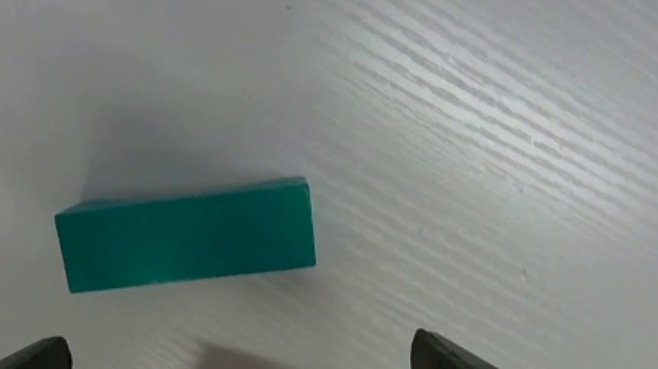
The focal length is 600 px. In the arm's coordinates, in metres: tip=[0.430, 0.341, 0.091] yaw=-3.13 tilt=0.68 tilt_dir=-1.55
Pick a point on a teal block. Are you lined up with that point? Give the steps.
Teal block: pixel (251, 230)
Spot straight below the gripper: (245, 292)
Offset right in the image ~ 0.003 m
Offset up in the image ~ 0.025 m
Image right, in the arm's axes = (cos(yaw), sin(yaw)) = (cos(-3.13), sin(-3.13)) = (-1.000, -0.012)
Image up, in the arm's axes = (-sin(yaw), cos(yaw)) = (0.012, -1.000)
Move = offset right * image right + offset up * image up = 0.003 * (-1.000, -0.012) + 0.025 * (0.012, -1.000) = (-0.003, -0.025) m
New position = tip + move = (0.430, 0.341) + (-0.003, -0.025) = (0.427, 0.316) m
Distance to move = sqrt((-0.003)**2 + (-0.025)**2) = 0.025 m
Lined up (within 0.02 m)? 0.025 >= 0.02, so no
